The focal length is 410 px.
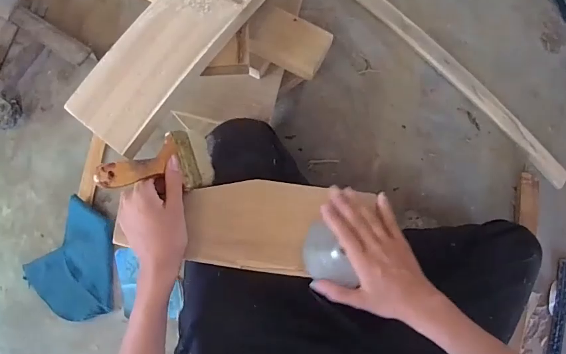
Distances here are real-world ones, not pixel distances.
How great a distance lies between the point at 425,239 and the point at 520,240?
16.6 centimetres

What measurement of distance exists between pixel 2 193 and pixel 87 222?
0.224m

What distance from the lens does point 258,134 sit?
563 mm

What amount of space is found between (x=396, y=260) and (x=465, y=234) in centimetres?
23.6

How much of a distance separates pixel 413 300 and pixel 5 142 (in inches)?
33.10

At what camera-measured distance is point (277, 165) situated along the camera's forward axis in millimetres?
559

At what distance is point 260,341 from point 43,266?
498 millimetres

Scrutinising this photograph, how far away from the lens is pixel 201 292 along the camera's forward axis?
506mm

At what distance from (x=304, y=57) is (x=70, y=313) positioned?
65.0 centimetres

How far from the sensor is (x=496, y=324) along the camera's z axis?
1.717 ft

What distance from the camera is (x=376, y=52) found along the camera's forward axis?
805mm

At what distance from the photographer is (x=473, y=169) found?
0.767 m

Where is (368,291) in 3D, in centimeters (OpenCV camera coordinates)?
(9.8, 13.7, 46.2)

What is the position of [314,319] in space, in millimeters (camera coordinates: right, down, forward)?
(37, 177, 488)

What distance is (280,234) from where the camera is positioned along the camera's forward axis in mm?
499

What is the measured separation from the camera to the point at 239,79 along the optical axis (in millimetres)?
663

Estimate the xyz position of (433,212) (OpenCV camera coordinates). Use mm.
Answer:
(288, 76, 756)

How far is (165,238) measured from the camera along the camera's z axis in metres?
0.439
